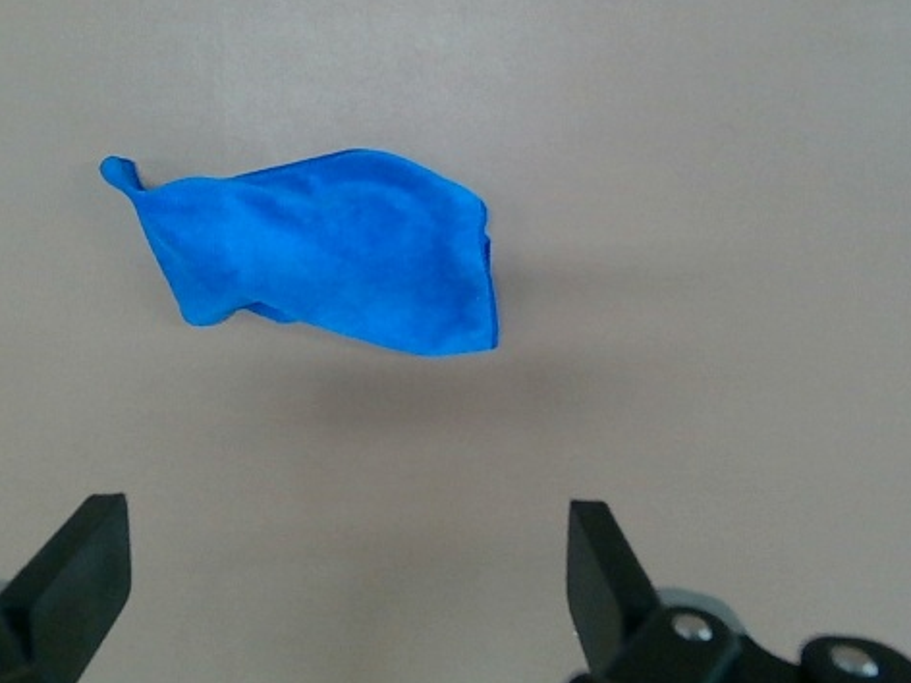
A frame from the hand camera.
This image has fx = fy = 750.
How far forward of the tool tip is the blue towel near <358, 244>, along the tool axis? About 15.2 inches, forward only.
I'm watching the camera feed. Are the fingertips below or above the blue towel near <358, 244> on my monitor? The fingertips appear below the blue towel near <358, 244> in the picture.
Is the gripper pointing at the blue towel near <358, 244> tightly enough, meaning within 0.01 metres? no
